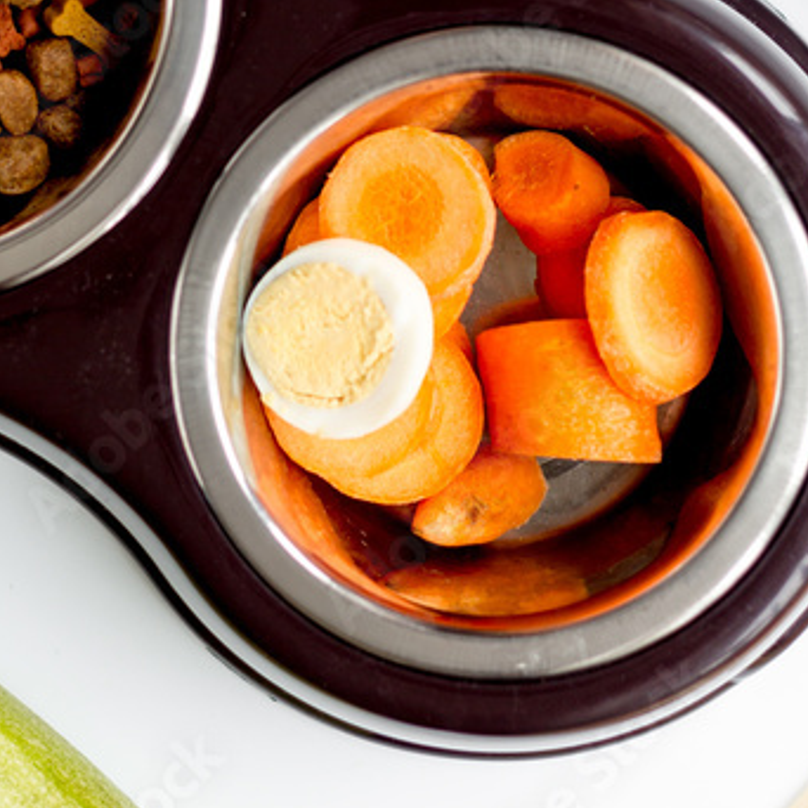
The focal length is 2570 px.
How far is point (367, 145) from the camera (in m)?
0.515
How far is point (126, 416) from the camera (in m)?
0.512
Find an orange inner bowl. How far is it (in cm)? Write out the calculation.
Pixel: (610, 523)
Edge pixels: (487, 627), (610, 98)
Size in pixels = sqrt((610 - 487)**2 + (627 - 98)**2) = 543 px
Actual size ~ 11.0 cm
Depth = focal length * actual size / size in pixels = 2570 * 11.0 / 543 = 52.1 cm
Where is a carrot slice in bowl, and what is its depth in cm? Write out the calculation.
Pixel: (653, 303)
Edge pixels: (634, 213), (672, 398)
Size in pixels = sqrt((672 - 634)**2 + (398 - 213)**2) = 189 px
Actual size ~ 3.7 cm
Depth = focal length * actual size / size in pixels = 2570 * 3.7 / 189 = 50.3 cm
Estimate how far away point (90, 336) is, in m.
0.513
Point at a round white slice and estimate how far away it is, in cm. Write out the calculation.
Pixel: (339, 336)
Edge pixels: (339, 237), (339, 440)
Size in pixels = 440 - 237 = 203 px
Actual size ~ 4.0 cm
Depth = focal length * actual size / size in pixels = 2570 * 4.0 / 203 = 50.6 cm
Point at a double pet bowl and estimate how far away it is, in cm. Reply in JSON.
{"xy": [237, 159], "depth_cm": 50.6}
